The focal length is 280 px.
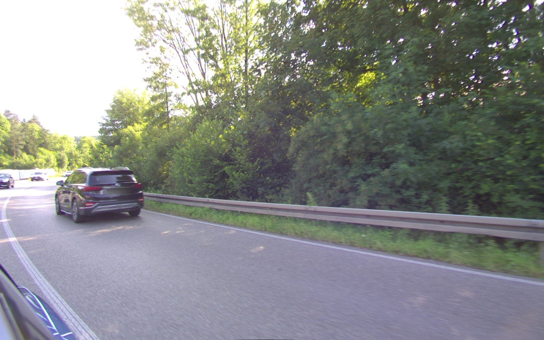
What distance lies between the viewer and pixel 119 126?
3727 centimetres

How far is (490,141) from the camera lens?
5.90m

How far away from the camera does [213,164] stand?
1169 centimetres

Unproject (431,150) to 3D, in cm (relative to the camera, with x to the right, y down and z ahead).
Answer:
(434, -48, 750)

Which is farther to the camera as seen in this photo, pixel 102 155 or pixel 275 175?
pixel 102 155

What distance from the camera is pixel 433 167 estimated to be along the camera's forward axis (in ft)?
22.0

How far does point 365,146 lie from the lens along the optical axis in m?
7.35

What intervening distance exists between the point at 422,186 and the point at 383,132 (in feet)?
5.14

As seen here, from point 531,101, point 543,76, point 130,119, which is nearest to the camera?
point 543,76

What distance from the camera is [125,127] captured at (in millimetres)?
39220

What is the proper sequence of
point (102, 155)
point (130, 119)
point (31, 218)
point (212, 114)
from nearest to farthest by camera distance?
point (31, 218)
point (212, 114)
point (102, 155)
point (130, 119)

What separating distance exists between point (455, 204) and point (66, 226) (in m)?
10.6

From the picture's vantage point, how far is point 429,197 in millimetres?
6364

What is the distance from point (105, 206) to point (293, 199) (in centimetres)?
548

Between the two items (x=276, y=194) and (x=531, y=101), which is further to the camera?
(x=276, y=194)

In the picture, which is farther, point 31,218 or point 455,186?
point 31,218

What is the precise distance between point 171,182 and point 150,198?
23.8 ft

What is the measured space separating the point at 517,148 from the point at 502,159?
516mm

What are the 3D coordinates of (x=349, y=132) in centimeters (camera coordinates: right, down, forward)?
(232, -102, 802)

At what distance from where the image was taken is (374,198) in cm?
685

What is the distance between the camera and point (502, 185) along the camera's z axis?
572 centimetres

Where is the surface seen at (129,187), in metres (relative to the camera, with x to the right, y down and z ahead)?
(-3.67, 0.48, 7.54)

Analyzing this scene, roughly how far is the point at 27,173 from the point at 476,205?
4019 inches
